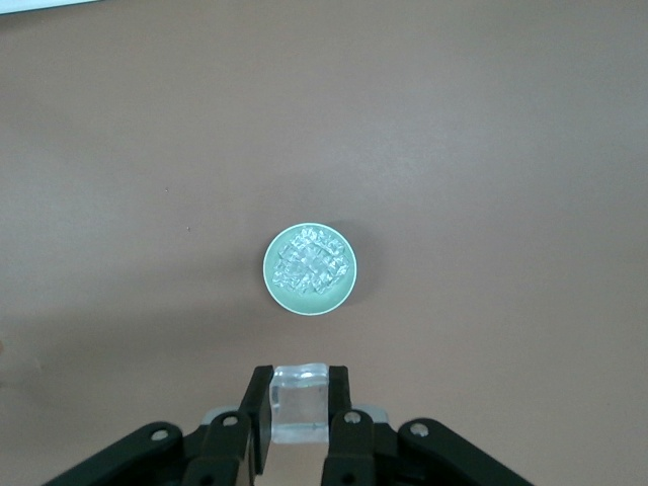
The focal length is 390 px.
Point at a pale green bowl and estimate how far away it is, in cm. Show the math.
Location: (310, 268)
Edge pixels: (263, 269), (356, 269)
Apparent size = 356 − 263 = 93 px
Physical size ≈ 13.4 cm
Depth = focal length × physical size / apparent size = 390 × 13.4 / 93 = 56.2 cm
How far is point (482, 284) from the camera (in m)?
0.61
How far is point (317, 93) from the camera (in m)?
0.59
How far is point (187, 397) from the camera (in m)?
0.64
